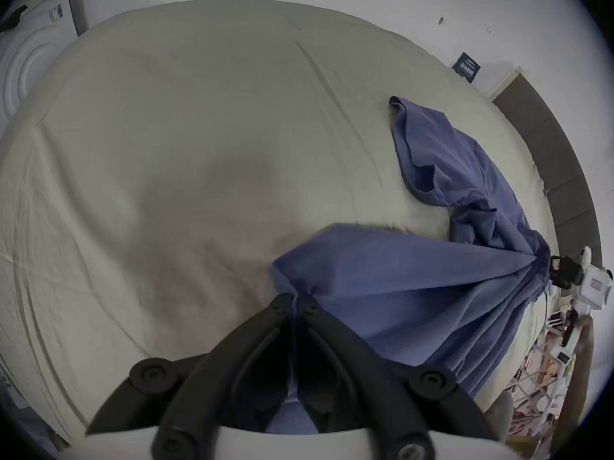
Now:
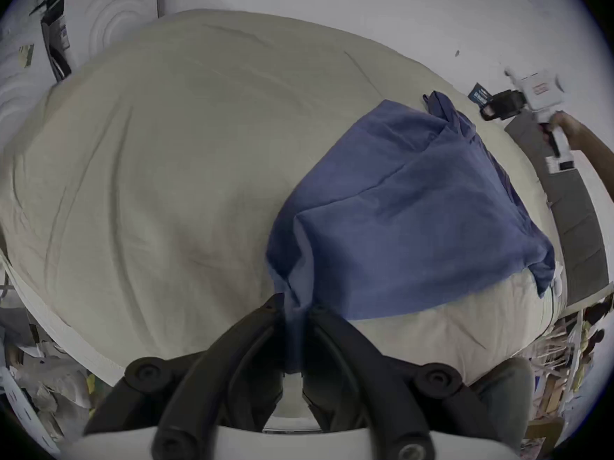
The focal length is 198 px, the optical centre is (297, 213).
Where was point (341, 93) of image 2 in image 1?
[275, 182]
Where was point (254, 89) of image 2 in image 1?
[124, 239]
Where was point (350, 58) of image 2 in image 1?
[301, 58]
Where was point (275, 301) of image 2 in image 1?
on the gripper
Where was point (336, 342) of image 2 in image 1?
on the gripper
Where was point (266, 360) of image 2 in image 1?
on the gripper
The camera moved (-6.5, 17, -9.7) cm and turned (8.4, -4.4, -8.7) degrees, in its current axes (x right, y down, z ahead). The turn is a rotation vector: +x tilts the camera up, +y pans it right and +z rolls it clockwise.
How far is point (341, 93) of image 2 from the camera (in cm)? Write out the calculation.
Match in image 1: (275, 182)
Lens distortion: too large to triangulate
Depth by eye ≈ 24.6 cm
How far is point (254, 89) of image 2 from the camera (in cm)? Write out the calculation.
Match in image 1: (124, 239)
Lens distortion: too large to triangulate
Depth by eye ≈ 21.1 cm
